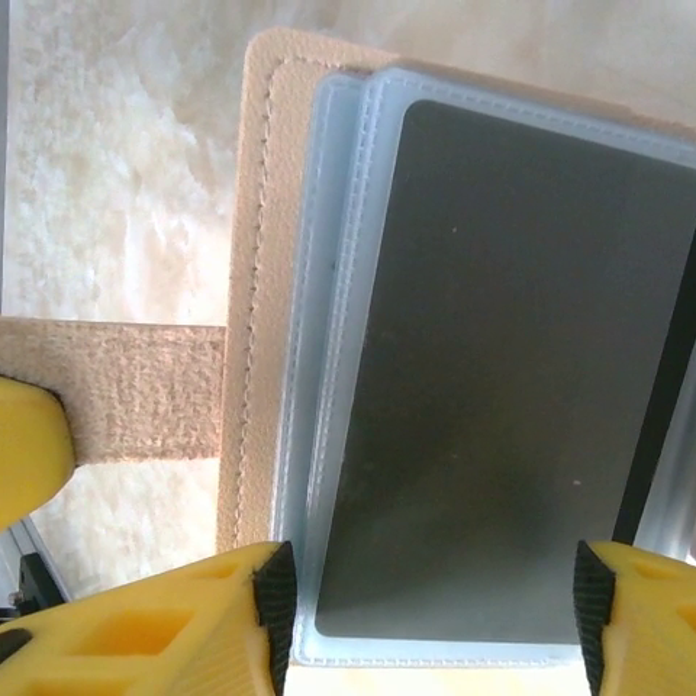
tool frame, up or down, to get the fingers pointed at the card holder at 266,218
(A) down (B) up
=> B
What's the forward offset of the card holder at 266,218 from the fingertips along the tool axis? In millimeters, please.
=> 11 millimeters.
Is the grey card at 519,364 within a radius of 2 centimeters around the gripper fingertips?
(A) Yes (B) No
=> B
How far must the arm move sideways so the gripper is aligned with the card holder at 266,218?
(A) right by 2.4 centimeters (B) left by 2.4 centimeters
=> B
